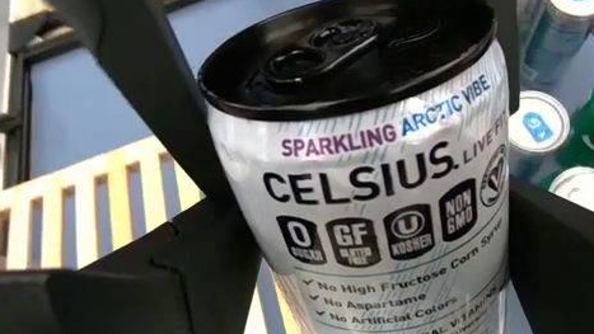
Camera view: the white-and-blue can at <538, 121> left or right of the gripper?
right

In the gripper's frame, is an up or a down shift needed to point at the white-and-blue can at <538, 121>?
Shift down.

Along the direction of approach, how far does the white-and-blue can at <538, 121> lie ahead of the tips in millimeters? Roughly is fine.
212 millimeters.

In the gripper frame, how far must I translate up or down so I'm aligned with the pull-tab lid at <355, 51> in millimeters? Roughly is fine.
Move 40 millimeters up.

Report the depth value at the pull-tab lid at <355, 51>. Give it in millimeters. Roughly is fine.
I'd estimate 81 millimeters.

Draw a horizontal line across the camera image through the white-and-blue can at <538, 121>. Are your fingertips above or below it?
The fingertips appear below the white-and-blue can at <538, 121> in the camera image.

